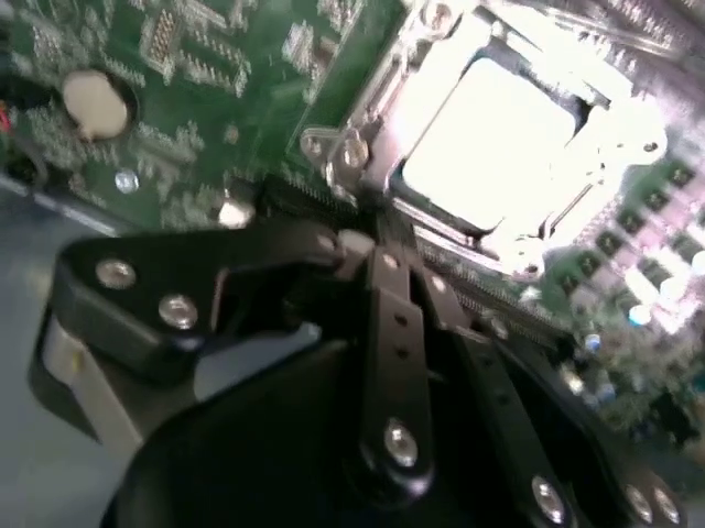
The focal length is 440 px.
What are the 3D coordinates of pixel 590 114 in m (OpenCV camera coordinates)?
(0.073, -0.044, 0.132)

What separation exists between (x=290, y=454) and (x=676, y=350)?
0.640 feet

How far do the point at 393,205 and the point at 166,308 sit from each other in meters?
0.094

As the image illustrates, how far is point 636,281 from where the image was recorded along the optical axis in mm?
169

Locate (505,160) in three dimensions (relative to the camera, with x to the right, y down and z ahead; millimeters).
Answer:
(49, -32, 139)

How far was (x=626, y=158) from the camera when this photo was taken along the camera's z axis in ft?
0.465

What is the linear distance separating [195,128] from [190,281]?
8.2 centimetres

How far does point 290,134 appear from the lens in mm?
145

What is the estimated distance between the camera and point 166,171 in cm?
15.4

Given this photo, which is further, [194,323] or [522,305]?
[522,305]

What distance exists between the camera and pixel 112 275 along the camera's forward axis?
0.247ft

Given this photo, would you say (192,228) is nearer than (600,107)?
No

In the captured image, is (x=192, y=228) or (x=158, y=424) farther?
(x=192, y=228)

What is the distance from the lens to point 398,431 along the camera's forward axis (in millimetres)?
66

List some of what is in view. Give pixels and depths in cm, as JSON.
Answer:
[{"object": "cpu", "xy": [495, 138], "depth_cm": 13.5}]

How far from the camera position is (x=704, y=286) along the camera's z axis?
0.556 ft

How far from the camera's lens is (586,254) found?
165 mm

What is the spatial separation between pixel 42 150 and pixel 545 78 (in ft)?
0.555
